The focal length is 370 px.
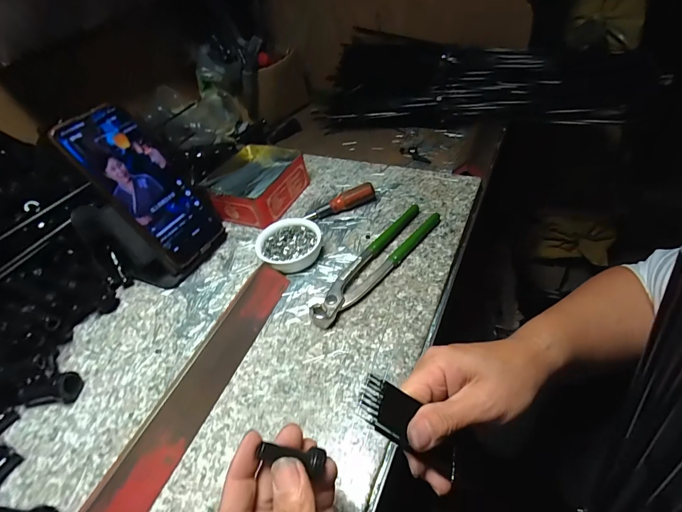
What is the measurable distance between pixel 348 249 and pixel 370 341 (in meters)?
0.131

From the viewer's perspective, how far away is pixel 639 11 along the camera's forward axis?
0.687 meters

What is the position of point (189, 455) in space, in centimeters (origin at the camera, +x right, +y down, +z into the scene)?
(-11.6, 15.5, 29.6)

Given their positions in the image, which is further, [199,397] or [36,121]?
[36,121]

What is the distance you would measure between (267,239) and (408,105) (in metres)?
0.382

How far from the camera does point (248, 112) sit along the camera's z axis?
72.7 cm

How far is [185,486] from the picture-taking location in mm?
280

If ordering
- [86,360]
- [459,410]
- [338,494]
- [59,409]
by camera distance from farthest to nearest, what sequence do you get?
[86,360] → [59,409] → [338,494] → [459,410]

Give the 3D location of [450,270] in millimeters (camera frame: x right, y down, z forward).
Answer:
(121, 16, 393)

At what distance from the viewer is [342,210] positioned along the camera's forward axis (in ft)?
1.598

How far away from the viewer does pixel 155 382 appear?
350mm

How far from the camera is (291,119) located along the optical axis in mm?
760

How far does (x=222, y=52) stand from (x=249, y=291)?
1.676ft

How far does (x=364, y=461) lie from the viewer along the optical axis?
26.9 centimetres

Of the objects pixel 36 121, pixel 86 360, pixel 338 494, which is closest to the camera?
pixel 338 494

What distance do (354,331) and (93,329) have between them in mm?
278

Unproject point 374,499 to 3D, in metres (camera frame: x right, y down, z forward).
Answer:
(0.024, 0.170, 0.252)

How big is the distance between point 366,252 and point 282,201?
0.157 m

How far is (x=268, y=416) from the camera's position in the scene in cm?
30.6

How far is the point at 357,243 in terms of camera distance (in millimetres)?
443

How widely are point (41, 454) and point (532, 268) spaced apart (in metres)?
1.257

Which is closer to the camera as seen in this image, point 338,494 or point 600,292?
point 338,494

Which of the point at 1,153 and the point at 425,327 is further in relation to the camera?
the point at 1,153
